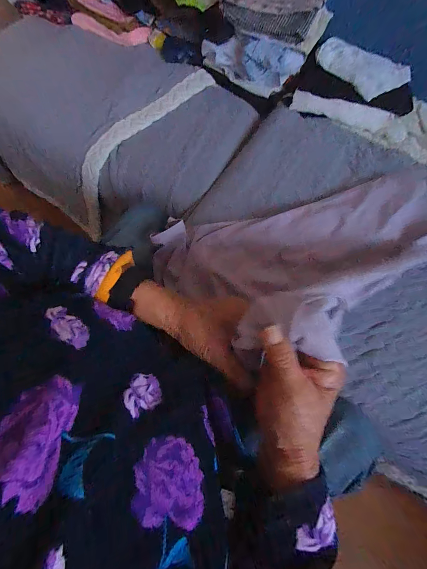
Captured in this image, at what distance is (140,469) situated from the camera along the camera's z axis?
0.610ft

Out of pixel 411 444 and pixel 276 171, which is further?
pixel 276 171

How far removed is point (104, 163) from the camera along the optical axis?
0.580 m

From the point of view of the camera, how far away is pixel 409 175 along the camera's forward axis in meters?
0.537

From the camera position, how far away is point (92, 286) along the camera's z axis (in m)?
0.278

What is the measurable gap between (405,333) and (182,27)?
34.12 inches

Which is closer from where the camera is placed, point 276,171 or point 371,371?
point 371,371

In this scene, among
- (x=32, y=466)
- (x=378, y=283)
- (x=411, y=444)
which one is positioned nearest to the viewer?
(x=32, y=466)

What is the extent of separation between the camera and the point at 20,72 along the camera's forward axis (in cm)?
110.5

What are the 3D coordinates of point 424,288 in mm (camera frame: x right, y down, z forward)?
(357, 2, 467)

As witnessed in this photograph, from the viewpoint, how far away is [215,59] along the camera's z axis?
61.4 cm

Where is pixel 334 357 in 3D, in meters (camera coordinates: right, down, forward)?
(0.097, 0.057, 0.226)

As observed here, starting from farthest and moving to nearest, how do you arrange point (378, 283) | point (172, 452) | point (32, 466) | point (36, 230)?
point (378, 283)
point (36, 230)
point (172, 452)
point (32, 466)

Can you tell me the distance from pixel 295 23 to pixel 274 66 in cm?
8.2

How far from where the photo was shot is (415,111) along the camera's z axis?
0.569 metres

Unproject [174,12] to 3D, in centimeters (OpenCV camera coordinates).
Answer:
(-10.1, -69.6, 61.4)

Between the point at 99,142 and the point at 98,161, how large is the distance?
0.138 ft

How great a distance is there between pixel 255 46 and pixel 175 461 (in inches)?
29.40

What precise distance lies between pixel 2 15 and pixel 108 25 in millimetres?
622

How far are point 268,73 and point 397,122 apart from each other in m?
0.305

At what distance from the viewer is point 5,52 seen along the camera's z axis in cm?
105.1

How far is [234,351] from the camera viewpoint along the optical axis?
0.963 ft

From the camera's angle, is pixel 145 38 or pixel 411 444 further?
pixel 145 38
